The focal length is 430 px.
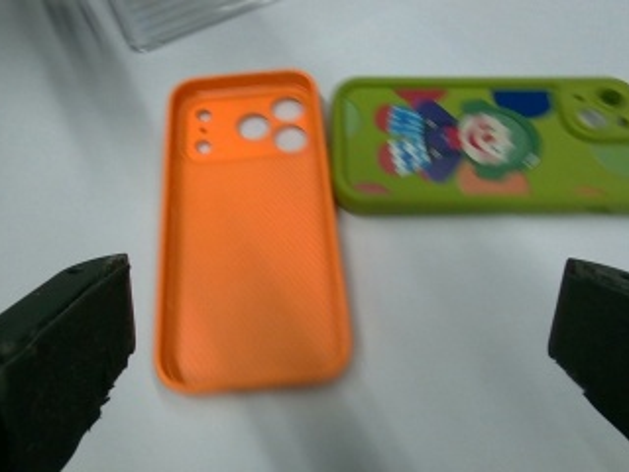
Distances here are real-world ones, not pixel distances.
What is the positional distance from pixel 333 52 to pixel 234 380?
0.618 ft

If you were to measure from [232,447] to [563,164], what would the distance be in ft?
0.609

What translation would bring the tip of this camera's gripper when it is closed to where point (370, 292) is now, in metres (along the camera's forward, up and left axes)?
(0.070, -0.017, -0.019)

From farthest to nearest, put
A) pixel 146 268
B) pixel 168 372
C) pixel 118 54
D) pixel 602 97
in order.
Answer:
pixel 118 54
pixel 602 97
pixel 146 268
pixel 168 372

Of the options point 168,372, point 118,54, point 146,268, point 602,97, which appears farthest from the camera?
point 118,54

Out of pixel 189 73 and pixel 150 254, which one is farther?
pixel 189 73

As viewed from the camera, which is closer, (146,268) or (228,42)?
(146,268)

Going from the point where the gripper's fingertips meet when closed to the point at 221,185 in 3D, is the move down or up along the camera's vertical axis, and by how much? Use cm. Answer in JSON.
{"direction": "up", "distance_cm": 3.1}

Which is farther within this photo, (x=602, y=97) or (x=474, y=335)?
(x=602, y=97)

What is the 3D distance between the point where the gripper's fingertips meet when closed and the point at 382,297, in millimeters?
75

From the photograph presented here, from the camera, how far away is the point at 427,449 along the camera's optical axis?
156 millimetres

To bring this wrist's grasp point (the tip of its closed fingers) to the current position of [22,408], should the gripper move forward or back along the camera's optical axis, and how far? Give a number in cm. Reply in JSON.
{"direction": "back", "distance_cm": 5.8}

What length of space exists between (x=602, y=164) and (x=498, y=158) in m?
0.046

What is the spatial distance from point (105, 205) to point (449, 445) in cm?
18.3

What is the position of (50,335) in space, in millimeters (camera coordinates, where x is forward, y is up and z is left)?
(60, -14, 38)

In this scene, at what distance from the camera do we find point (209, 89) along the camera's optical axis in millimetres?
228

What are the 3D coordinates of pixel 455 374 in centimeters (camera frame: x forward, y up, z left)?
(16.7, -5.4, -5.4)

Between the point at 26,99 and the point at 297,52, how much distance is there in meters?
0.158

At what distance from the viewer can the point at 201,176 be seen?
207 mm

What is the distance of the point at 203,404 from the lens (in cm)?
16.3

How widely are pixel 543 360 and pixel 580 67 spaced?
0.168m

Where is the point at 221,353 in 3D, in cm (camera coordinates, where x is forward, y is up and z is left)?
(16.9, -4.7, 3.7)

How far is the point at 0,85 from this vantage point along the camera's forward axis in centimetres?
24.2

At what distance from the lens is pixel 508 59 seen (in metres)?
0.243

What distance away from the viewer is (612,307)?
7.6cm

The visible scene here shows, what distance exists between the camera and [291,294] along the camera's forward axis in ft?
0.588

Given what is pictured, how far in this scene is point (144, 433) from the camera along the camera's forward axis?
0.520ft
